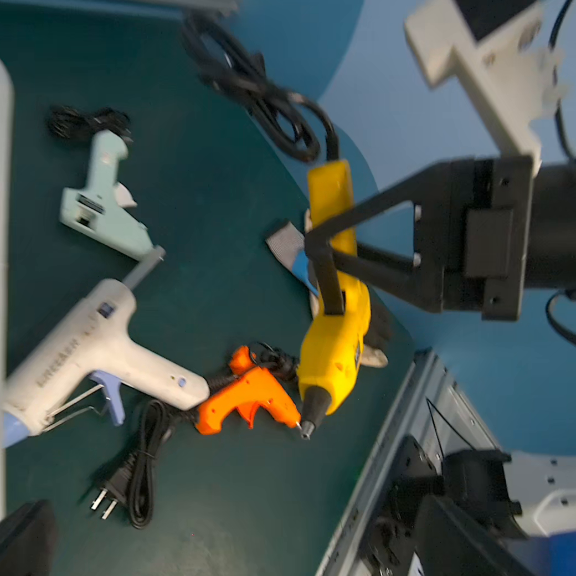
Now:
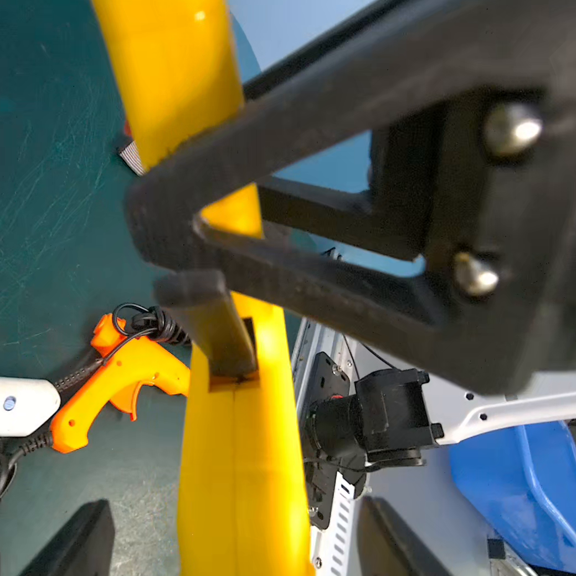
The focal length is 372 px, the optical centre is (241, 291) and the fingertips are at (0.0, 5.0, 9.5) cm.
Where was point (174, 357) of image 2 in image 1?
[284, 391]
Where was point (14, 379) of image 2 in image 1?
[186, 369]
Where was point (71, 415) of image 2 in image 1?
[213, 405]
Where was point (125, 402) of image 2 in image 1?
[246, 412]
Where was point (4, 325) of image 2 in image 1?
[182, 337]
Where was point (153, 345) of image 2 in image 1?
[271, 377]
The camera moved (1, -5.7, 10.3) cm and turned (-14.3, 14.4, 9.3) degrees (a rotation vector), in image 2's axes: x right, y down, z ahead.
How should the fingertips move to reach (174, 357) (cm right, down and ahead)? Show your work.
Same point in image 1: (284, 391)
Lens distortion: small
Corrected for the turn = (284, 391) rotated by (14.3, -14.4, -9.3) degrees = (198, 295)
Disparity in y = 295 - 357 = -62 px
Pixels from centre = 295 - 291 = 4 px
Depth = (focal length * move down - pixels from centre * move ahead) / disparity = (372 * (-5.7) - 4 * 10.3) / (-62) = (-2120.4 - 41.2) / (-62) = -2161.6 / (-62) = 34.9 cm
Right of the camera ~ -6.2 cm
Down from the camera ~ 5.8 cm
From the fingertips = (right, down, depth) - fingertips = (-6.2, 5.8, 34.9) - (0.0, 5.0, 9.5) = (-6.2, 0.8, 25.4) cm
Would closing now pinch that exact spot? no
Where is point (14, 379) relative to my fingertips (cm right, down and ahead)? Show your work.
Same point in image 1: (186, 369)
Lens distortion: small
Corrected for the turn = (186, 369) rotated by (14.3, -14.4, -9.3) degrees = (94, 293)
Disparity in y = 293 - 379 = -86 px
Pixels from centre = 293 - 291 = 2 px
Depth = (focal length * move down - pixels from centre * move ahead) / disparity = (372 * (-5.7) - 2 * 10.3) / (-86) = (-2120.4 - 20.6) / (-86) = -2141 / (-86) = 24.9 cm
Right of the camera ~ -15.2 cm
Down from the camera ~ 5.4 cm
From the fingertips = (right, down, depth) - fingertips = (-15.2, 5.4, 24.9) - (0.0, 5.0, 9.5) = (-15.2, 0.4, 15.4) cm
Would closing now pinch that exact spot? no
